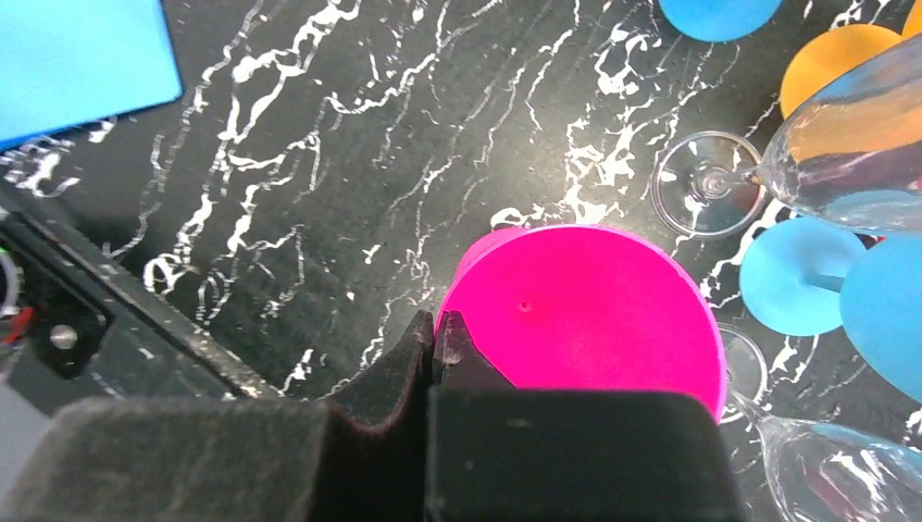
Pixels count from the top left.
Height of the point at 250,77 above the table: 0 millimeters
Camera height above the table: 319 millimeters
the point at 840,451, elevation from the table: 142 millimeters
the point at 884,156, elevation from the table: 190 millimeters
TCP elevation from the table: 176 millimeters
